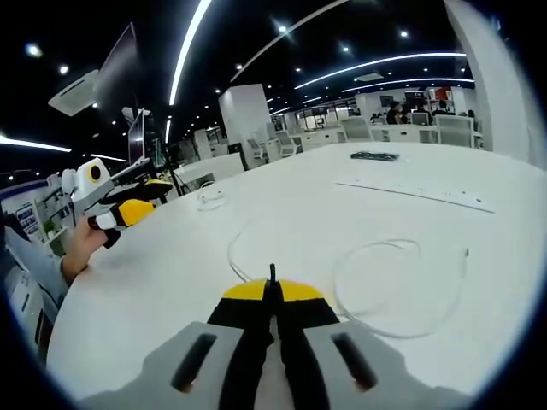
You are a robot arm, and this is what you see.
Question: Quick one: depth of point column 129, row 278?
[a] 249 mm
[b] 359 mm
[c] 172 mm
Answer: [c]

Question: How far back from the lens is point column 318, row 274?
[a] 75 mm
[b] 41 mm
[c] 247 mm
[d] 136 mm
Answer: [d]

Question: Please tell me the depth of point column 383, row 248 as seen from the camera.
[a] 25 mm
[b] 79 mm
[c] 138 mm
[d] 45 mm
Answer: [c]

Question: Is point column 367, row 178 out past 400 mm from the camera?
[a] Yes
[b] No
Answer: [b]

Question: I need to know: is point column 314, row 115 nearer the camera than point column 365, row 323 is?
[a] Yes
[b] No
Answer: [b]

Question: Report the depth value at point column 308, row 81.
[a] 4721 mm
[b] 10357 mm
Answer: [a]

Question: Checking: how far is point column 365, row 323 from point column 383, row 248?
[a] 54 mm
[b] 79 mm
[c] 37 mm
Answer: [b]

